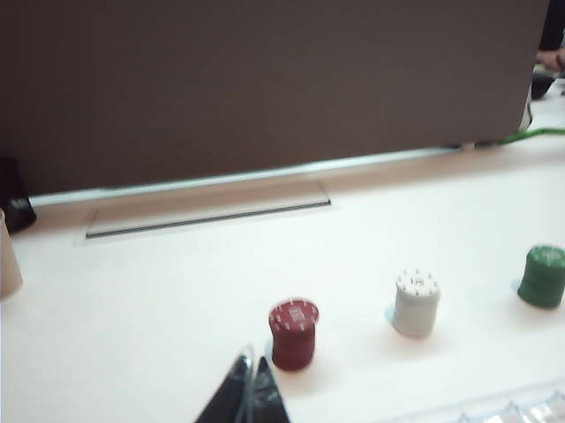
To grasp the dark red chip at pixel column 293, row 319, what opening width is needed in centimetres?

3.6

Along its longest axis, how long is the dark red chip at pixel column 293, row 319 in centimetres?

6.2

